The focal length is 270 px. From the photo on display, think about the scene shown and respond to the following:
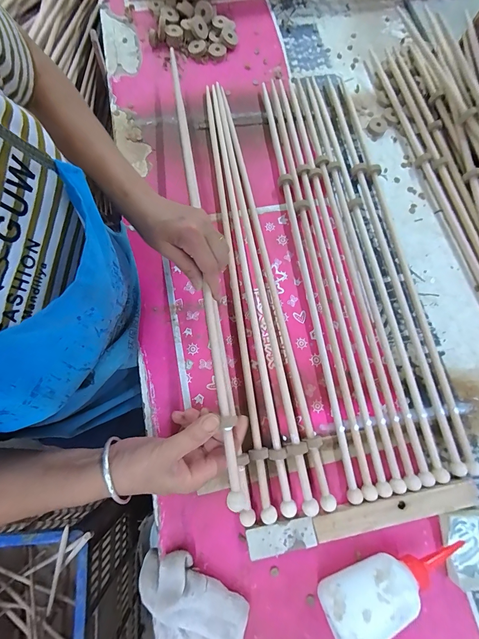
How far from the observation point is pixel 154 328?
15.80 inches

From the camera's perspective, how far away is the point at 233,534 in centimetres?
33.8

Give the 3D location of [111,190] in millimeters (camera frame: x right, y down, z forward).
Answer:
(-145, -147, 309)

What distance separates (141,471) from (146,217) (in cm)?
26.8

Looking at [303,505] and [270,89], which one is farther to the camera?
[270,89]

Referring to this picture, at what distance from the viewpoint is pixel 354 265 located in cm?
43.8

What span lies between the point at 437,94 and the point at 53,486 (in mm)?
815

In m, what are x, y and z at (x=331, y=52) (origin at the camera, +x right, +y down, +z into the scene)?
(0.191, -0.554, 0.566)

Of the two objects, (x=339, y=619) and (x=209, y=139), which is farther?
(x=209, y=139)

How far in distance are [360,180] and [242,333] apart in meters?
0.34

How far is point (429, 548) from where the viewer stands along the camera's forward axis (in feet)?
1.09

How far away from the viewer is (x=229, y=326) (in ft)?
1.34

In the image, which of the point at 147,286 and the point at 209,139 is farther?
the point at 209,139

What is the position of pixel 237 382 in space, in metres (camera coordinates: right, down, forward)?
(-0.003, 0.089, 0.386)

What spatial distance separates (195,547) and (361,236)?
1.640 ft

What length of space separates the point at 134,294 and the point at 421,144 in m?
0.57

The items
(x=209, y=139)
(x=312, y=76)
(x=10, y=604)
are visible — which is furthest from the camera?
(x=10, y=604)

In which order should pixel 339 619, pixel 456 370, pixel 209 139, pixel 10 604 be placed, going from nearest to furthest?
pixel 339 619, pixel 456 370, pixel 209 139, pixel 10 604

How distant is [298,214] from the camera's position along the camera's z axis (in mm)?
451

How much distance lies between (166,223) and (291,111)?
1.294 ft

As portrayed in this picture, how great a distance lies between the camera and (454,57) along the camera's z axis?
495 millimetres

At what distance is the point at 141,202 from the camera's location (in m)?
0.31

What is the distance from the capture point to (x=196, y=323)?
40.6cm
